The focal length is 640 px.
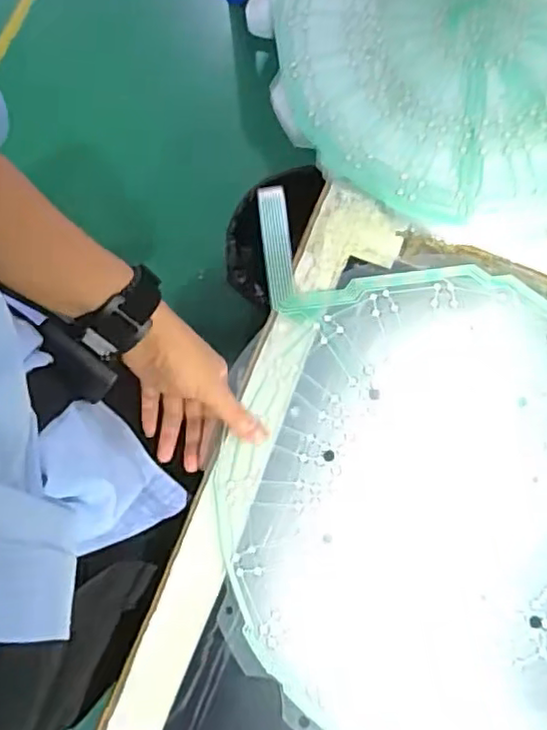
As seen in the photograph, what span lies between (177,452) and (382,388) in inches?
7.06

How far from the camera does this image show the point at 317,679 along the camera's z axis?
490mm

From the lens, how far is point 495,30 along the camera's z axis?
20.42 inches

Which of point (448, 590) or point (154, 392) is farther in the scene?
point (154, 392)

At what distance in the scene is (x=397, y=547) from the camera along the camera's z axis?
49.9 cm

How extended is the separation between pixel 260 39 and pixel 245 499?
128.6 centimetres

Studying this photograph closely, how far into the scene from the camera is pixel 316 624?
49.4 centimetres

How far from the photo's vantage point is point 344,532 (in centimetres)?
49.9

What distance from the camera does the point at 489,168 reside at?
1.692 feet

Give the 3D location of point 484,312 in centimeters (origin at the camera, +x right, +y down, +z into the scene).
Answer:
(16.6, -4.6, 51.7)

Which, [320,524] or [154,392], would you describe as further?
[154,392]

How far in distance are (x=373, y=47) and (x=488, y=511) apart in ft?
1.27

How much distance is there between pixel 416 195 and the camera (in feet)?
1.70

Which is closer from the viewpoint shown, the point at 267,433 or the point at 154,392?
the point at 267,433

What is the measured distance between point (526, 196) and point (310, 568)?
0.34 m

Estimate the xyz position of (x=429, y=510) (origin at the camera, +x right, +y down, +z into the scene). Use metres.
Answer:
(0.114, 0.103, 0.503)

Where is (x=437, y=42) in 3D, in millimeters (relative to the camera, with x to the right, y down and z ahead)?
(139, -276, 518)

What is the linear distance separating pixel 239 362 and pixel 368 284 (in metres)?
0.12

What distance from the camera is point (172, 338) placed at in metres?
0.47

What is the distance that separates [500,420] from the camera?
50.9 centimetres

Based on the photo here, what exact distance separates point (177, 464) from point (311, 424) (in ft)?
0.40
